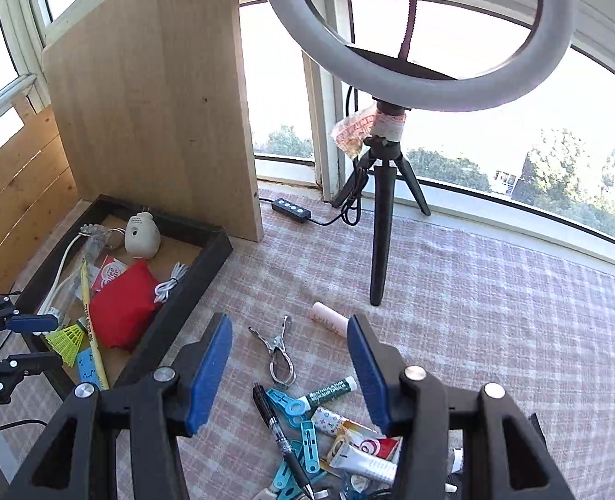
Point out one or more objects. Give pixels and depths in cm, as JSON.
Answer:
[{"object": "tripod", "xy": [380, 215], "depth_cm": 29.6}, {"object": "yellow-green shuttlecock", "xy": [67, 337], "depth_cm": 28.4}, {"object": "tray", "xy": [187, 298], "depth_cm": 33.1}, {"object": "metal clip", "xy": [279, 353], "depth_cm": 30.7}, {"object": "black pen", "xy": [280, 438], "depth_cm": 22.7}, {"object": "pink bottle", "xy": [330, 316], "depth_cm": 31.3}]

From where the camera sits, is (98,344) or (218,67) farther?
(98,344)

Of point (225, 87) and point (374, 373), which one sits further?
point (225, 87)

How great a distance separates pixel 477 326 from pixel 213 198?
1.300 feet

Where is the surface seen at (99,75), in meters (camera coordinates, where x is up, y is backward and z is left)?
(0.291, -0.309, 0.340)

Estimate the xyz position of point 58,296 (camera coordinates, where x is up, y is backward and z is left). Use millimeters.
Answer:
(-82, -339, 419)

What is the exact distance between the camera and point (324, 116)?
338 millimetres

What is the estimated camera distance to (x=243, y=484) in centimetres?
21.1

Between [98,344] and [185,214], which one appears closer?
[98,344]

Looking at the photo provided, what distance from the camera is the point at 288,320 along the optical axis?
33.0 centimetres

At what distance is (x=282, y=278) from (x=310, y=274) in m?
0.04

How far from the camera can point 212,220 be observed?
0.42 meters

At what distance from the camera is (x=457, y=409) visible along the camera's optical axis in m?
0.06

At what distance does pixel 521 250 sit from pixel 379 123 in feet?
1.04

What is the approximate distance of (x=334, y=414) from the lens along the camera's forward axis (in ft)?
0.82

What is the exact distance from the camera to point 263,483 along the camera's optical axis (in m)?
0.21

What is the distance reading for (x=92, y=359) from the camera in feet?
0.95

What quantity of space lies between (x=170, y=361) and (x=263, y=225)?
0.795 ft
